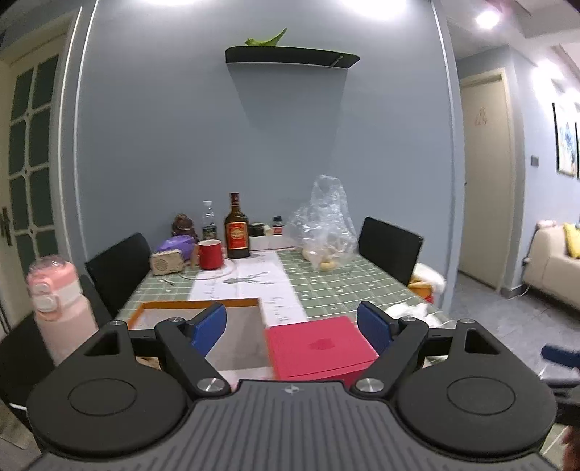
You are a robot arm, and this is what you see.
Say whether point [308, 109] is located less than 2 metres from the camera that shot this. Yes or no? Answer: yes
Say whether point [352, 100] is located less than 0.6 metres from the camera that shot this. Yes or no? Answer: no
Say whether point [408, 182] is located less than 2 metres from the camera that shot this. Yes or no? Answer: yes
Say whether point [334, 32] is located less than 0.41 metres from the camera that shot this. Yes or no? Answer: no
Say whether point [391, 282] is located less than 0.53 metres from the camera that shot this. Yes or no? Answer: no
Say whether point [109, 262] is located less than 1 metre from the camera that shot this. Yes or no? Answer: yes
